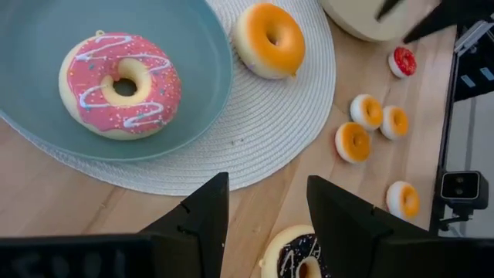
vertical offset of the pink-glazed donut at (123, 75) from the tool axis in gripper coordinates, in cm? The up/down move of the end effector in its own frame that lines it up with the pink-glazed donut at (123, 75) is 3.7 centimeters up.
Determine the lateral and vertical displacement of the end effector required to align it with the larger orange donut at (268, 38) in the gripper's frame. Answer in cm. To center the larger orange donut at (268, 38) on the tool axis, the gripper moves 1.0 centimeters to the right and 6.7 centimeters up.
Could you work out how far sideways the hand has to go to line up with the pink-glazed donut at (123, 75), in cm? The left-right offset of the pink-glazed donut at (123, 75) with respect to the end effector is 10.9 centimeters to the left.
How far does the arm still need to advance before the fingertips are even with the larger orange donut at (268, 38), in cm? The larger orange donut at (268, 38) lies ahead of the gripper tips, along the gripper axis, by 19.8 centimeters.
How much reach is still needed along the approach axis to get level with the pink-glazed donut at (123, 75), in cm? The forward distance from the fingertips along the gripper's axis to the pink-glazed donut at (123, 75) is 10.3 centimeters.
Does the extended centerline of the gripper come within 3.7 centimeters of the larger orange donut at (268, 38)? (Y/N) N
